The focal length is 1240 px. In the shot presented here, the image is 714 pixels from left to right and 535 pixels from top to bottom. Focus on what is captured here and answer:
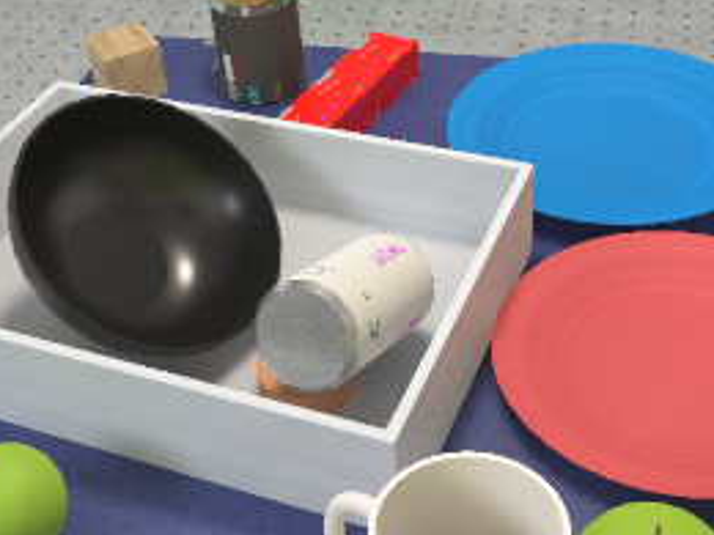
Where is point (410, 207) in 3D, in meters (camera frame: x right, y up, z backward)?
(0.038, 0.043, -0.883)

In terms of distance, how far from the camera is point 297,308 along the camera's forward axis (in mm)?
693

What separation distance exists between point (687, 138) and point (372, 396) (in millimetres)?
360

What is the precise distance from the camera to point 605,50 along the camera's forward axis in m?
1.04

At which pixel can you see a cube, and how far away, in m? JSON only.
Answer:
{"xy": [127, 61], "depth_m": 1.035}

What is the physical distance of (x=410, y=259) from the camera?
76.9 cm

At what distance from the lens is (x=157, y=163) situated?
0.87m

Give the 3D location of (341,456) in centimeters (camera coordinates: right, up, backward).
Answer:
(-0.8, -10.0, -67.1)

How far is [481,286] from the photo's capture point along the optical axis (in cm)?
75.7

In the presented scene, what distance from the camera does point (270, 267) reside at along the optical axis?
2.743 ft

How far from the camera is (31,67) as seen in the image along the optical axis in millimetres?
2631

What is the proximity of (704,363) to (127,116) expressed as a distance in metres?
0.41

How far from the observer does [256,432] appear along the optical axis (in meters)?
0.69

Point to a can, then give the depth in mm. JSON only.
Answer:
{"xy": [341, 311], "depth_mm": 683}
